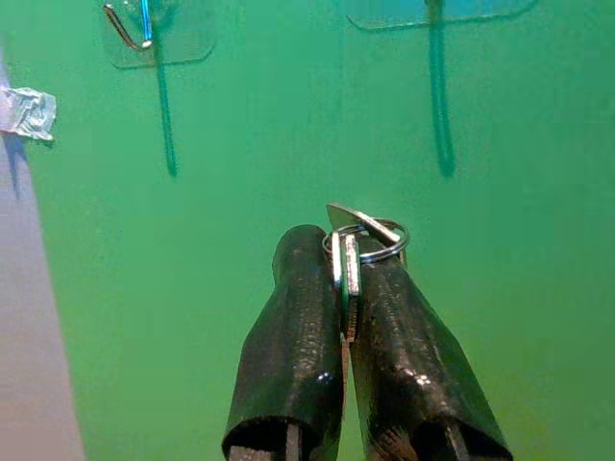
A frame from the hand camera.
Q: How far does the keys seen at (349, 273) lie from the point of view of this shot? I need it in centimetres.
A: Approximately 7.8 centimetres.
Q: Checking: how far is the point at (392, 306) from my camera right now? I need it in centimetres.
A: Approximately 6.8 centimetres.
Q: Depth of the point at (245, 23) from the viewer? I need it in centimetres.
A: I'd say 16.8 centimetres.
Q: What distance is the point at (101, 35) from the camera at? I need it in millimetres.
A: Its depth is about 196 millimetres.
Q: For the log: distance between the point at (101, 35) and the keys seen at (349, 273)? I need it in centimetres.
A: Looks like 19.4 centimetres.
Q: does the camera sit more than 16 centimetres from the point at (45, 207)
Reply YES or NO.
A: YES.
